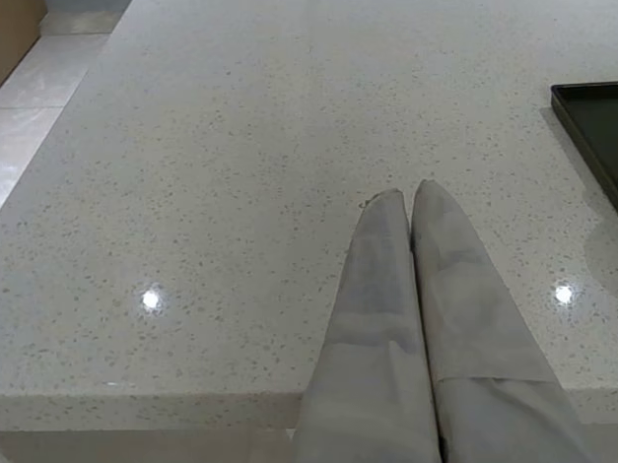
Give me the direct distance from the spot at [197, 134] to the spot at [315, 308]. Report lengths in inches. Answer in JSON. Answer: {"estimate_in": 8.5}
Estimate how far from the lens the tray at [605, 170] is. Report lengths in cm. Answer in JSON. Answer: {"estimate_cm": 45.7}
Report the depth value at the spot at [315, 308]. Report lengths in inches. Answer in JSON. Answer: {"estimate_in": 15.2}
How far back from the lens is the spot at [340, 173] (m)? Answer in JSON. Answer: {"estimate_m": 0.491}
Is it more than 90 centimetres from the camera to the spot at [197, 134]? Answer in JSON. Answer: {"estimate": false}
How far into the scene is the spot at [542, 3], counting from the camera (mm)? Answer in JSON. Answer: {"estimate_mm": 713}
